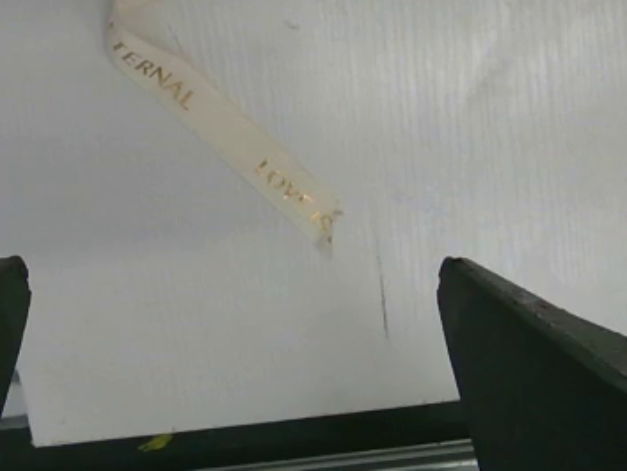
sensor-to-point at column 112, row 151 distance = 359 mm
depth of the point at column 521, row 54 = 368 mm
depth of the point at column 320, row 135 = 369 mm
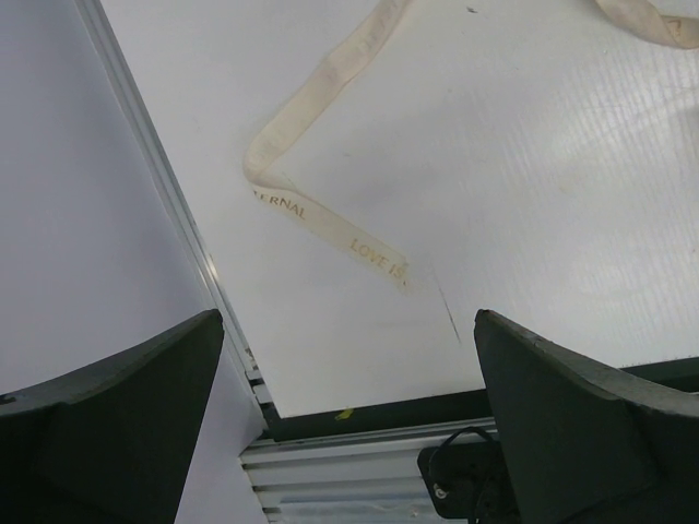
sensor-to-point at column 477, row 433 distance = 377 mm
depth of the point at column 303, row 38 = 334 mm
depth of the point at column 604, row 258 = 306 mm
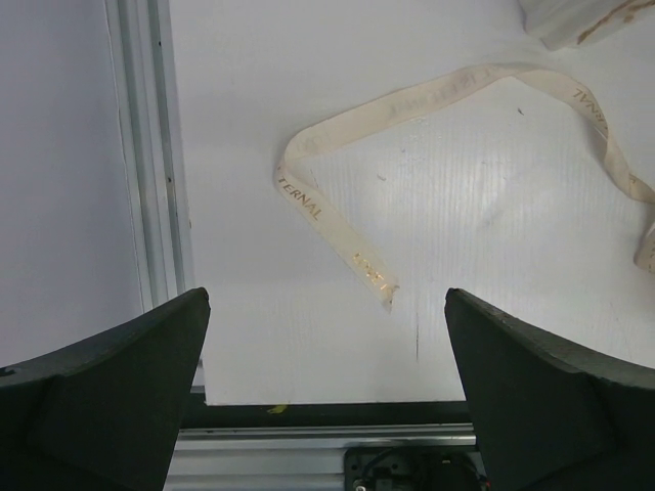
sensor-to-point at column 299, row 42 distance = 337 mm
depth of the point at column 410, row 296 = 381 mm
depth of the point at column 130, row 141 = 383 mm
